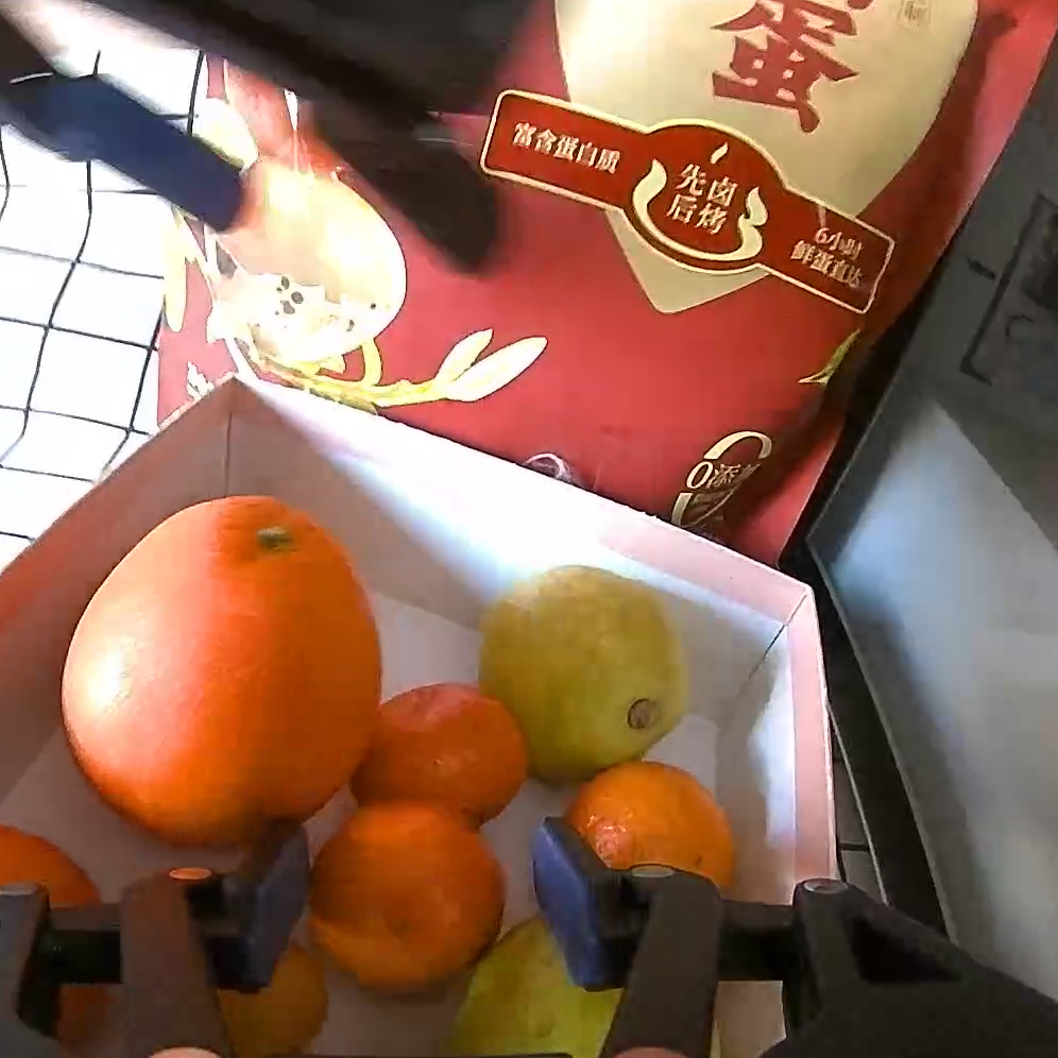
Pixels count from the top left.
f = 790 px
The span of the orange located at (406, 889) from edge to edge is four centimetres.
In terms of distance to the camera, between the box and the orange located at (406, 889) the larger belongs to the box.
